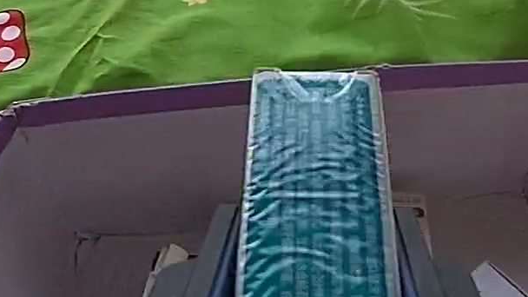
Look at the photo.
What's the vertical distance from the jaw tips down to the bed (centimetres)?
5.3

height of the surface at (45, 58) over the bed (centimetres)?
0.0

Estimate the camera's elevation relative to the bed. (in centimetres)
16.6

